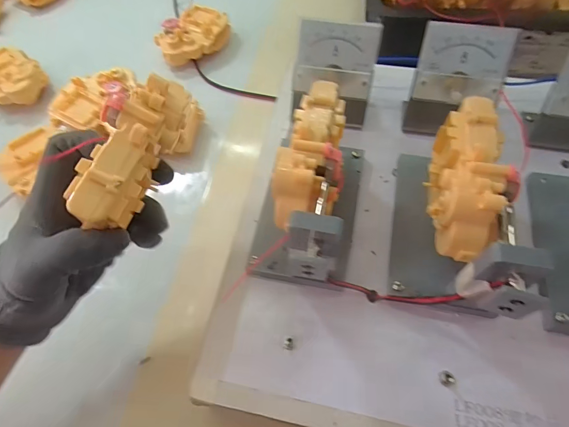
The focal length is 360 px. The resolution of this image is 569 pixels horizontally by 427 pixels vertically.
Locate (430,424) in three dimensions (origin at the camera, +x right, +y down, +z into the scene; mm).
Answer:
(83, 121, 207)

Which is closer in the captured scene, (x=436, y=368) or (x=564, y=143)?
(x=436, y=368)

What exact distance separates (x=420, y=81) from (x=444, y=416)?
0.767ft

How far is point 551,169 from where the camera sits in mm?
293

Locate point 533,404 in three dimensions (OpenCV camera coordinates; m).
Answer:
(0.145, 0.112, 0.212)

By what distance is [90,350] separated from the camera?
29.9cm

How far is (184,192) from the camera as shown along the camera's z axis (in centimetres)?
37.3

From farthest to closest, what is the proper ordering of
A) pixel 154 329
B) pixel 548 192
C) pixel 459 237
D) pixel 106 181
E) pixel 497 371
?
pixel 154 329 > pixel 548 192 > pixel 497 371 > pixel 459 237 > pixel 106 181

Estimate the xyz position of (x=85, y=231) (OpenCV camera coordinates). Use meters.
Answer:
(-0.107, 0.010, 0.195)

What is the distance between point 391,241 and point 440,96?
0.124 m

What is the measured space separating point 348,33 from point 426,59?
6.3cm

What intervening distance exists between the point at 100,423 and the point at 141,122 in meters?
0.237

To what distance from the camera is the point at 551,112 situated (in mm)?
278

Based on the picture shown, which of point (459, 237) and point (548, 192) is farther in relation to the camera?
point (548, 192)

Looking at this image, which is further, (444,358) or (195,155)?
(195,155)

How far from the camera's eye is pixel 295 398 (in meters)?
0.221

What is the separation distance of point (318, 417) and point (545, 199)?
22.6 centimetres

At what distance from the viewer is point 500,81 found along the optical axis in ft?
0.899

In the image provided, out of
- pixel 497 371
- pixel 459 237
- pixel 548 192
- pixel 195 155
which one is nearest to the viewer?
pixel 459 237

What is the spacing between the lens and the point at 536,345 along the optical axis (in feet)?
0.742

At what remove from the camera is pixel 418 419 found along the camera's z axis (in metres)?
0.208

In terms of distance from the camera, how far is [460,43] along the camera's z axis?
27.2 cm

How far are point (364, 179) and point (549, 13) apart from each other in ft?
0.911
